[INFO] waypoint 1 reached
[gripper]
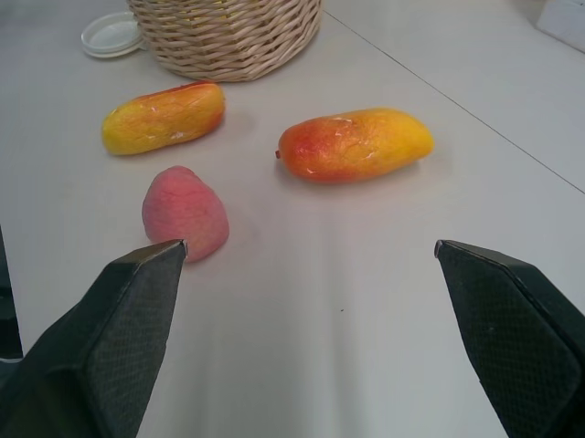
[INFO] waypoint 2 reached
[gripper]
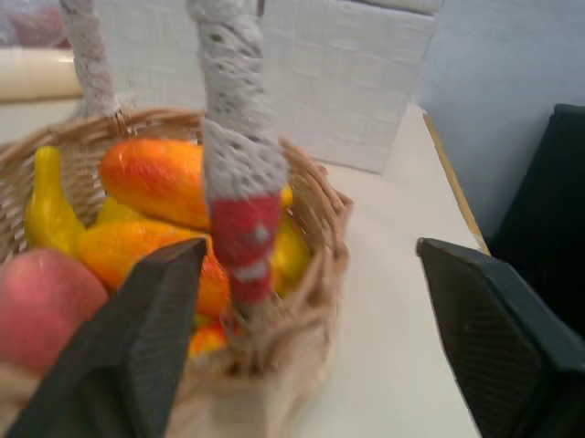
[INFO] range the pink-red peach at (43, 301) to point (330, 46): 32.0 cm
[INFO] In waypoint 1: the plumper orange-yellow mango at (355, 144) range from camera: 25.3 cm
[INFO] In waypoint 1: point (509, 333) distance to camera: 6.9 cm
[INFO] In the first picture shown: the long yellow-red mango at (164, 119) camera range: 29.8 cm
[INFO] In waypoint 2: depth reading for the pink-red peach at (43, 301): 15.3 cm
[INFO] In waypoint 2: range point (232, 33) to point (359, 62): 30.6 cm
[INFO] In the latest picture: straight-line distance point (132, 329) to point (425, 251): 7.4 cm
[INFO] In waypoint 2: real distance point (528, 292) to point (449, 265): 1.9 cm
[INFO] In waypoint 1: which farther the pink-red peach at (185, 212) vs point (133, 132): point (133, 132)
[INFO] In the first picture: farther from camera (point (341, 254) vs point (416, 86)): point (416, 86)
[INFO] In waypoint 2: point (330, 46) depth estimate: 35.0 cm
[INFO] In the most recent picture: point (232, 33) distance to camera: 8.3 cm
